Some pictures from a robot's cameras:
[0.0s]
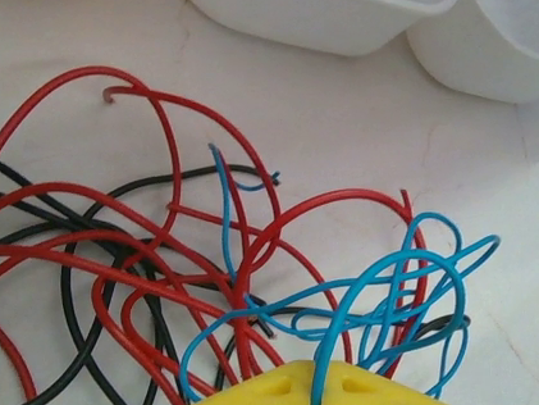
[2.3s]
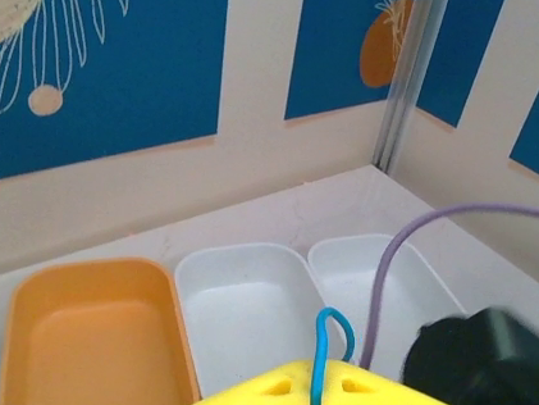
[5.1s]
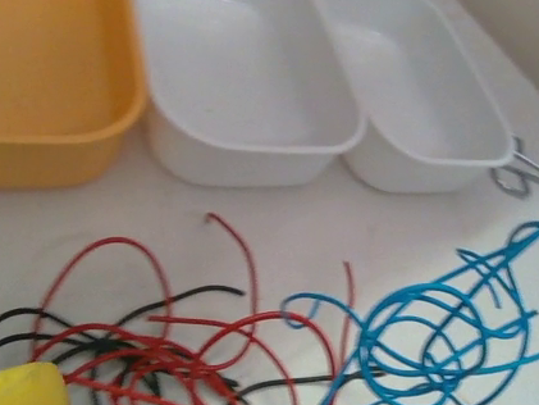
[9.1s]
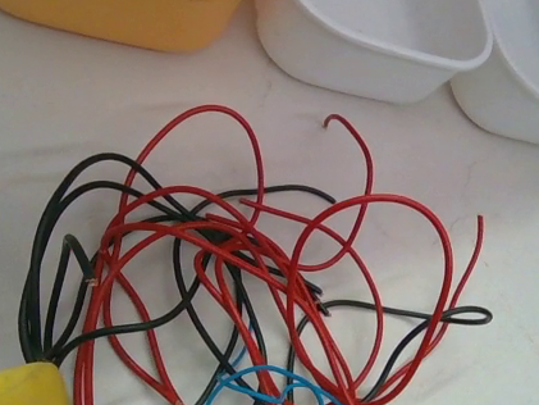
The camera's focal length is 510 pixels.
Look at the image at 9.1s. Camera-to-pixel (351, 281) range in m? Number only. 0.288
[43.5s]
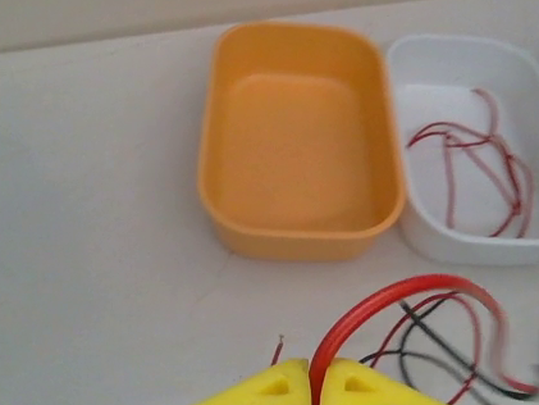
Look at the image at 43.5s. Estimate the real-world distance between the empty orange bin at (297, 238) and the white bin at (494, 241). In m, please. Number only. 0.152
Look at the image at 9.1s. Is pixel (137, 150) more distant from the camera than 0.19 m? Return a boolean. true
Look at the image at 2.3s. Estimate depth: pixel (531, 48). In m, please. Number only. 0.747
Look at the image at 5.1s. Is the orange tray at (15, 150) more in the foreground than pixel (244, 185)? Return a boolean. true
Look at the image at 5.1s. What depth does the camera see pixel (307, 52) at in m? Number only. 0.450
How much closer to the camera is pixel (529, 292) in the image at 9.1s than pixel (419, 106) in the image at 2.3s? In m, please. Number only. 0.602
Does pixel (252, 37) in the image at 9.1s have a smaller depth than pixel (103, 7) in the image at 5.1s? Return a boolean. true
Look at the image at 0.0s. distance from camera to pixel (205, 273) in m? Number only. 0.214
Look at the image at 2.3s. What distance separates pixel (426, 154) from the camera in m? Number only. 0.954
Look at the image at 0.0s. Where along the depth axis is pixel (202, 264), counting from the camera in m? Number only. 0.205
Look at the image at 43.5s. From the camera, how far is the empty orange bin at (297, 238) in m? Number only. 0.370
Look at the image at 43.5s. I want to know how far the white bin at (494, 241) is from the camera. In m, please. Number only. 0.373
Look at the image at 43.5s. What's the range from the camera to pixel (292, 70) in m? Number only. 0.536
